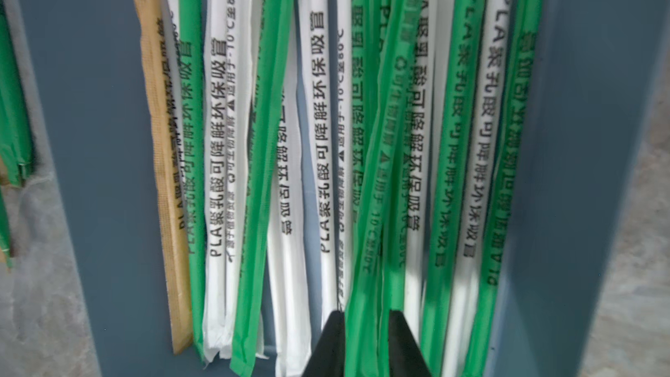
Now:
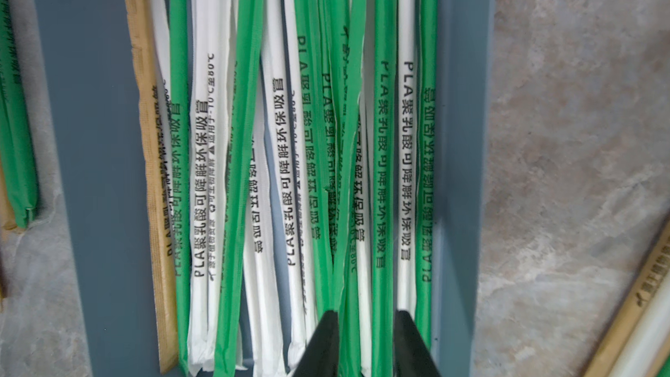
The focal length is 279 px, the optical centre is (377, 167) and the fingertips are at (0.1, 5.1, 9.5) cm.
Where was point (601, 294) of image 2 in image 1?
out of view
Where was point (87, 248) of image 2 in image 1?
[84, 216]
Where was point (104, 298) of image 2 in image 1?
[108, 273]
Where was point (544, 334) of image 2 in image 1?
[633, 357]
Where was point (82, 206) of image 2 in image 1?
[76, 166]
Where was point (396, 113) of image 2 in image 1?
[478, 66]
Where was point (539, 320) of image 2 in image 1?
[629, 340]
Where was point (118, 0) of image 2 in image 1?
out of view
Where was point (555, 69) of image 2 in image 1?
out of view
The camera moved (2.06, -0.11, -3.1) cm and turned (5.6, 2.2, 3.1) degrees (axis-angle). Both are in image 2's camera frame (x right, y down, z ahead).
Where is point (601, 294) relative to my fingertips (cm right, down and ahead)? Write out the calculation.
In image 1: out of view, so can't triangulate
Estimated depth ≈ 13.8 cm
Right of the camera ≈ 11.1 cm
Down from the camera ≈ 5.9 cm
From the fingertips = (right, down, depth) - fingertips = (11.1, 5.9, 13.8) - (0.1, 5.1, 9.5) = (11.0, 0.8, 4.3) cm
If I closed now, would that point be between the fingertips? no
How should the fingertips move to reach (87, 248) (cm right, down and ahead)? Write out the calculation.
In image 1: (84, 216)
Lens distortion: small
Without the rotation = (84, 216) rotated by (-5.6, -2.2, -3.1) degrees = (56, 265)
Shift in x = 56 - 87 = -31 px
Pixels from centre = 56 - 377 = -321 px
Depth = (focal length × move right - pixels from centre × move ahead) / shift = (279 × 2.06 - (-321) × (-3.1)) / (-31) = (574.74 - 995.1) / (-31) = -420.36 / (-31) = 13.6 cm
Right of the camera ≈ -14.2 cm
Down from the camera ≈ 3.7 cm
From the fingertips = (right, down, depth) - fingertips = (-14.2, 3.7, 13.6) - (0.1, 5.1, 9.5) = (-14.3, -1.4, 4.1) cm
If I closed now, would that point be between the fingertips? no
